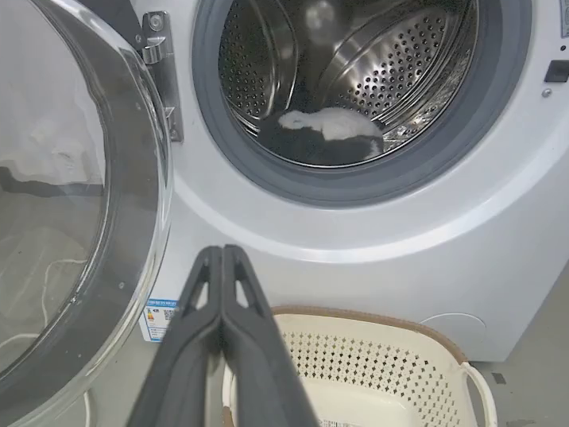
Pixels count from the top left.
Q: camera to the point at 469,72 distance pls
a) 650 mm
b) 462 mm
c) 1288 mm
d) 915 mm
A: b) 462 mm
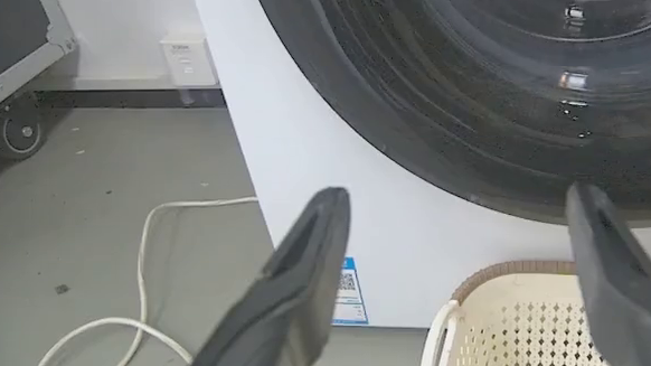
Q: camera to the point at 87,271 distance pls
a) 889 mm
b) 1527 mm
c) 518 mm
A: a) 889 mm
